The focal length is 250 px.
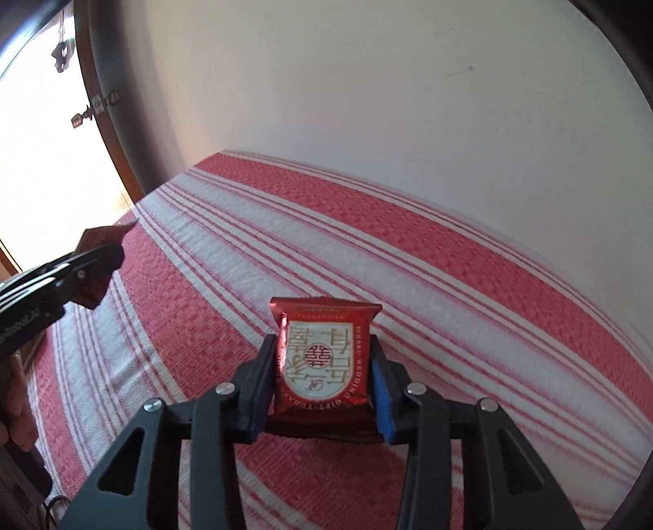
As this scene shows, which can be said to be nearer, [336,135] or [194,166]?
[336,135]

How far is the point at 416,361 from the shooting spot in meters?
0.148

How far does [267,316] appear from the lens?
7.07 inches

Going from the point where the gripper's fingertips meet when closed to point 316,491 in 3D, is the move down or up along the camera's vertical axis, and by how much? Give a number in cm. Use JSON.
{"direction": "down", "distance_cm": 7.9}

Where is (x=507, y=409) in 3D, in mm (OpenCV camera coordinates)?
(125, 85, 114)

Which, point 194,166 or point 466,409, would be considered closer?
point 466,409

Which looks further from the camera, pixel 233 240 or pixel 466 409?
pixel 233 240

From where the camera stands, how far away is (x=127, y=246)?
0.857 feet

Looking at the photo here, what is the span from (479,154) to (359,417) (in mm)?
218

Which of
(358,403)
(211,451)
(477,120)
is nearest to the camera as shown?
(211,451)

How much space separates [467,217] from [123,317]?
35.4 centimetres

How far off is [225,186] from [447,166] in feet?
0.925

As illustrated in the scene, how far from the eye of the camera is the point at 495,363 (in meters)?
0.137

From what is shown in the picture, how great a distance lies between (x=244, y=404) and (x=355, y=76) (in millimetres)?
267

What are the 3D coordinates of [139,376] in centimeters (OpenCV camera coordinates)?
(-14.0, 7.5, 14.9)

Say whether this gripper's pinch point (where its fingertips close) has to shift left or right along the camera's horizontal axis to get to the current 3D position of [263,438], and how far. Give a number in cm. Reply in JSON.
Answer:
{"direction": "left", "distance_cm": 3.3}

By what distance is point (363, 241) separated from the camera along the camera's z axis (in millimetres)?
222

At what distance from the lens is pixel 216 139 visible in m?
0.390

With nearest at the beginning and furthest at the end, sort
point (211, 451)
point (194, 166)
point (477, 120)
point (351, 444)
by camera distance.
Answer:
point (211, 451)
point (351, 444)
point (477, 120)
point (194, 166)

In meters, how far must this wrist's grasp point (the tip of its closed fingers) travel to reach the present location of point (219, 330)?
0.087

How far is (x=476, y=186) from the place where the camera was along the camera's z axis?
7.37 inches

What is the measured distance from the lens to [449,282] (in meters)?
0.185

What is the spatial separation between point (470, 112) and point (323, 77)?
151mm

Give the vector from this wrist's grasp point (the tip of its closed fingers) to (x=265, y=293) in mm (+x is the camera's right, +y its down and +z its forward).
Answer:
(-43, -26, 64)

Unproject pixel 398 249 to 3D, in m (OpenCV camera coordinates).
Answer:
(0.070, -0.027, 0.212)

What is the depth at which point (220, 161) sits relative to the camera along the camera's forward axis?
0.394 metres

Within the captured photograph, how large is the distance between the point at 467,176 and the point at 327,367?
0.208 meters
